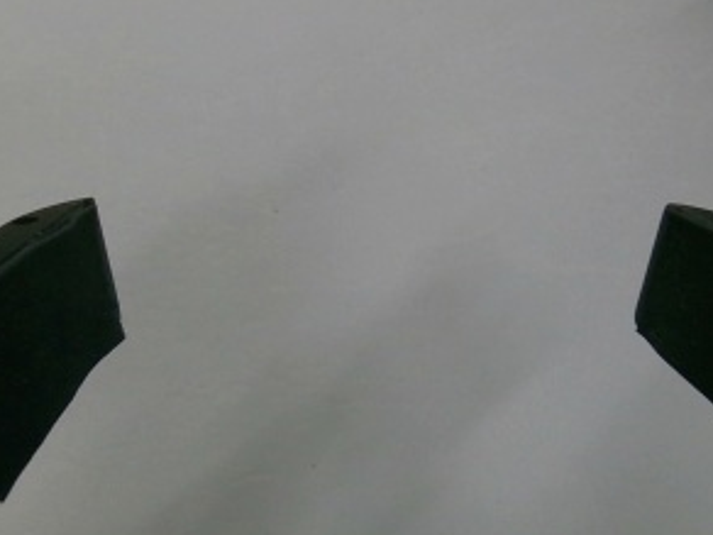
How far is pixel (286, 460) from pixel (694, 233)?
A: 115 mm
B: 65 mm
C: 37 mm
D: 203 mm
-> A: 115 mm
Quick one: depth of pixel (133, 150)?
A: 61 mm
B: 363 mm
C: 200 mm
D: 111 mm
-> C: 200 mm
How far away from the viewer does pixel (228, 76) sit?
A: 220 mm
B: 443 mm
-> A: 220 mm
For this image, is the camera closer to pixel (528, 194) or not, when compared with pixel (694, 233)?
A: No
B: Yes
-> A: No
Note to self: check how much farther pixel (531, 6) is from the camera than pixel (470, 118).
A: 17 mm
B: 34 mm
-> B: 34 mm
